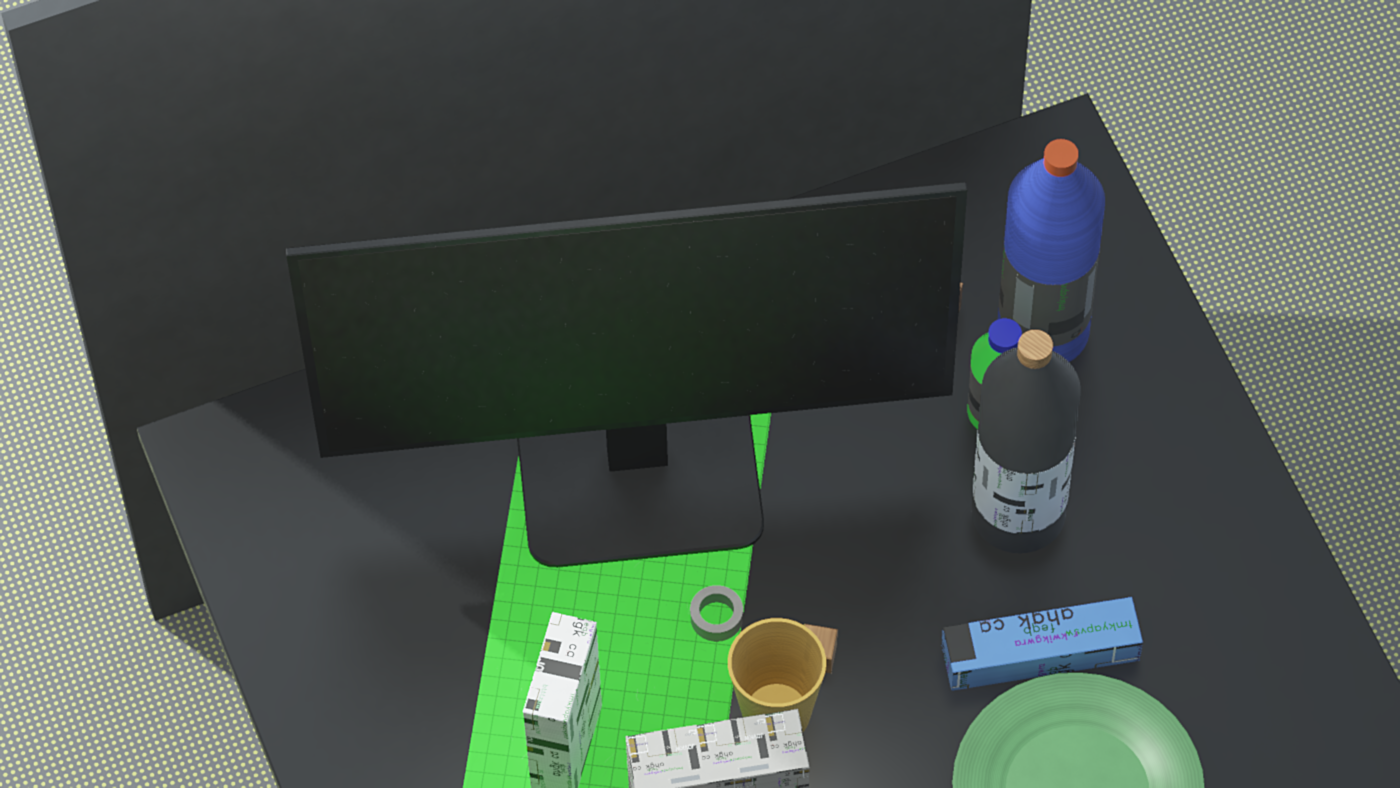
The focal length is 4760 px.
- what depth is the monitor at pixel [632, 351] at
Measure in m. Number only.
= 4.22
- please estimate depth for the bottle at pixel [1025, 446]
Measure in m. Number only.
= 4.22
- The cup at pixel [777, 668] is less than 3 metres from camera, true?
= No
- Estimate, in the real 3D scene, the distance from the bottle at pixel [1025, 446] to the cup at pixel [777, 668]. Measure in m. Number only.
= 0.31
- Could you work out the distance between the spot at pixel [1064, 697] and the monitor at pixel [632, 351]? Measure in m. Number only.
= 0.51
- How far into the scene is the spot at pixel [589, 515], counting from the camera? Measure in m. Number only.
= 4.41
